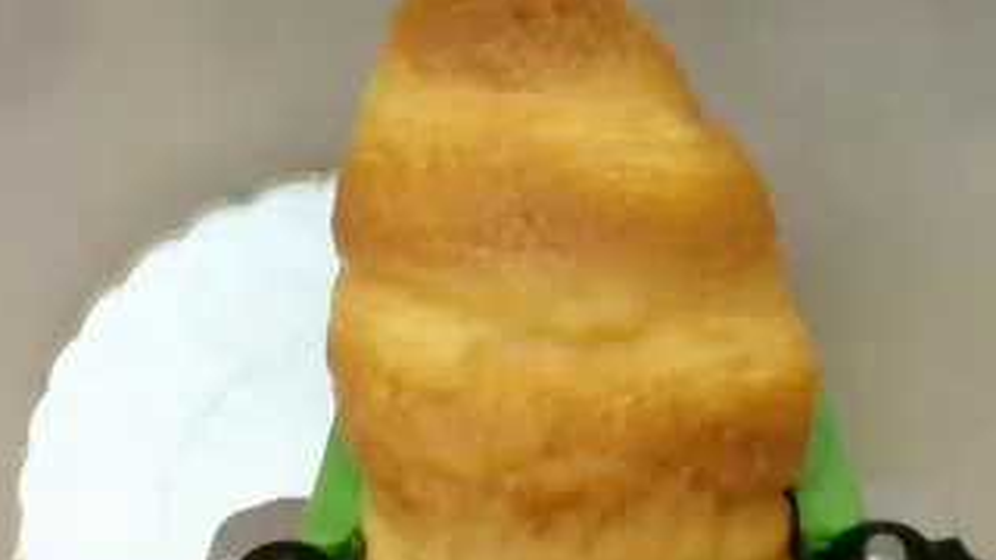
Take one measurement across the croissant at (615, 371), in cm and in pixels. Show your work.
Real size ≈ 5.0 cm
Endpoints: (331, 371), (813, 371)
Size in pixels = 813 - 331 = 482 px
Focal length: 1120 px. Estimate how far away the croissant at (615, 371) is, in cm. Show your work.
Depth = focal length · real size / size in pixels = 1120 · 5.0 / 482 = 11.6 cm
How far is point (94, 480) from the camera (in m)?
0.276
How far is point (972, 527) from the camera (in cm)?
27.7
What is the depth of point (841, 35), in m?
0.267
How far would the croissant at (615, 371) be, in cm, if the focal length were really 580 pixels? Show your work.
Depth = focal length · real size / size in pixels = 580 · 5.0 / 482 = 6.0 cm
